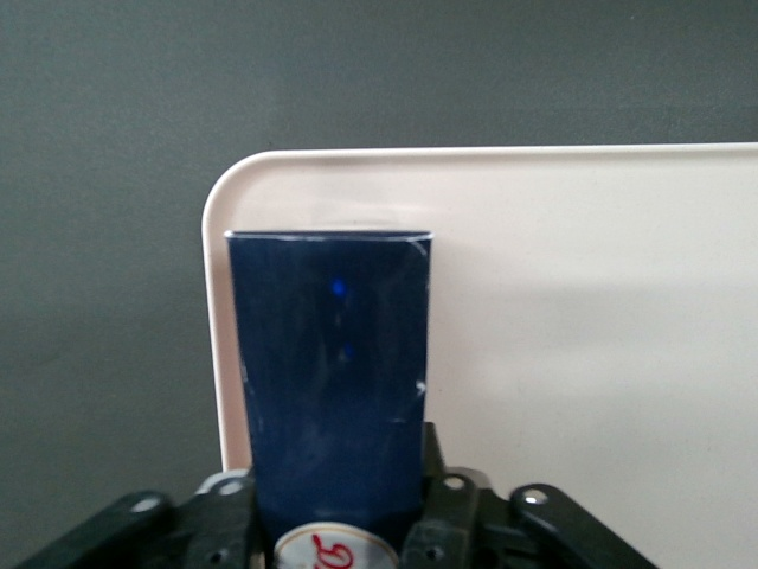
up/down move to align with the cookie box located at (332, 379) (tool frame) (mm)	up by 44
